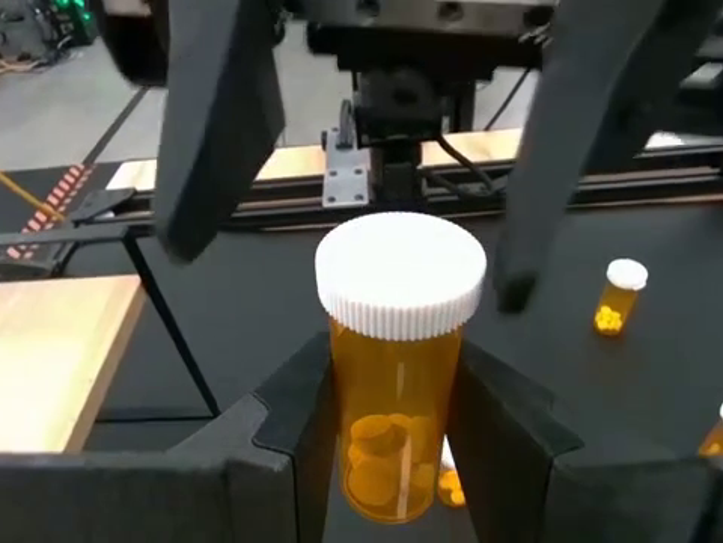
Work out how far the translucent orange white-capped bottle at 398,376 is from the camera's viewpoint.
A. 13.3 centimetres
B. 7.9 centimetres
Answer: B. 7.9 centimetres
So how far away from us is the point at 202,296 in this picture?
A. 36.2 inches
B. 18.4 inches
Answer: B. 18.4 inches
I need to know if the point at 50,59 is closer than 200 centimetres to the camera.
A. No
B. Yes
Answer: A. No
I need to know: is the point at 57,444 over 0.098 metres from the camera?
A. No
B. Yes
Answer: B. Yes
